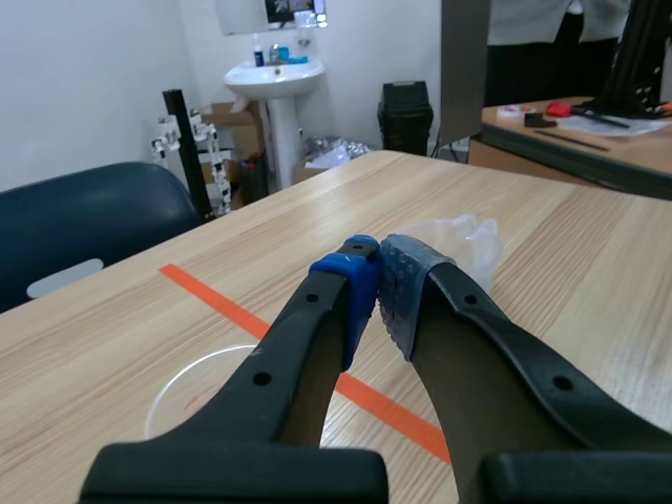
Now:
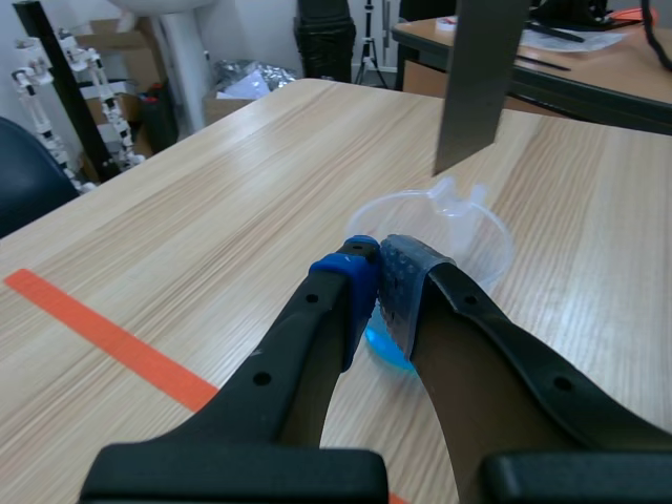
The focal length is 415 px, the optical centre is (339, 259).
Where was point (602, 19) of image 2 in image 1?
[653, 109]
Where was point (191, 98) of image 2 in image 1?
[283, 166]
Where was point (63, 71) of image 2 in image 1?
[188, 141]
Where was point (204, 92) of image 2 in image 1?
[294, 162]
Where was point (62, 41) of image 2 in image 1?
[191, 118]
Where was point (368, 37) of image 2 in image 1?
[442, 120]
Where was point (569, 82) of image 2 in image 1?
[604, 160]
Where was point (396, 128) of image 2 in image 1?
[449, 190]
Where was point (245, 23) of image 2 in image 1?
[336, 106]
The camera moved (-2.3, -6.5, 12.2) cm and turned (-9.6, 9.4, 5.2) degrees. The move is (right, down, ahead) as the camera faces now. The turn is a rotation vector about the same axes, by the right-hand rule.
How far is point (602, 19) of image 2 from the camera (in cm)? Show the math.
Match in image 1: (653, 109)
Lens distortion: small
Corrected for the turn = (653, 109) rotated by (9.6, -9.4, -5.2) degrees = (560, 20)
Disparity in x = 560 - 602 = -42 px
Pixels from centre = 560 - 339 = 221 px
Depth = (focal length · move right - pixels from centre · move ahead) / disparity = (415 · (-2.3) - 221 · 12.2) / (-42) = (-954.5 - 2696.2) / (-42) = -3650.7 / (-42) = 86.9 cm
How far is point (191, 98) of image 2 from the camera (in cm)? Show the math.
Match in image 1: (283, 166)
Lens distortion: small
Corrected for the turn = (283, 166) rotated by (9.6, -9.4, -5.2) degrees = (194, 93)
Disparity in y = 93 - 98 = -5 px, too small to triangulate
Estimated depth ≈ 228.5 cm
